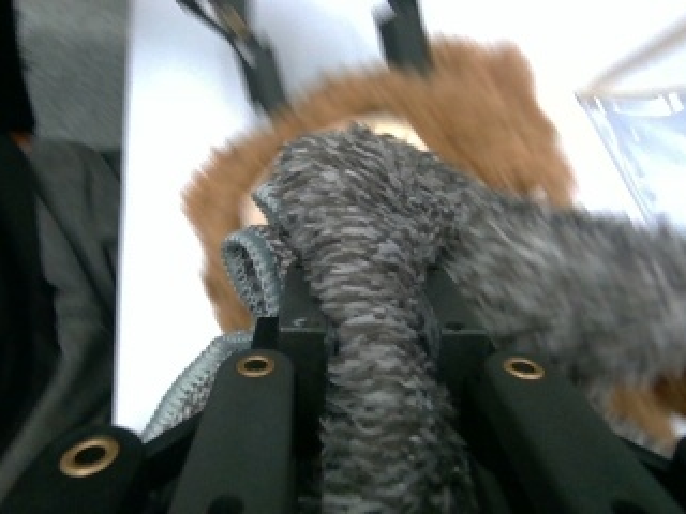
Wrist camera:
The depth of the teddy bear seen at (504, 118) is 16.3 cm.
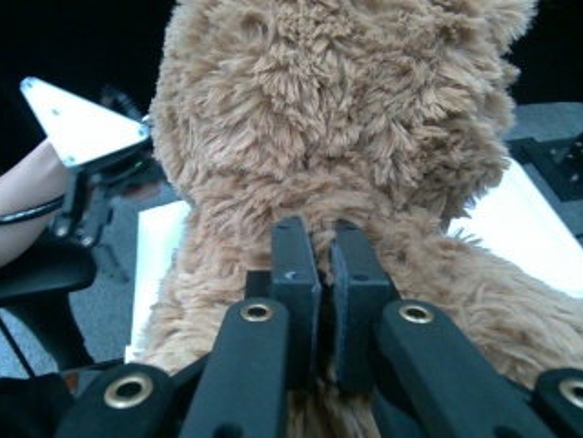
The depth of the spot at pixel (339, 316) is 8.1 cm.
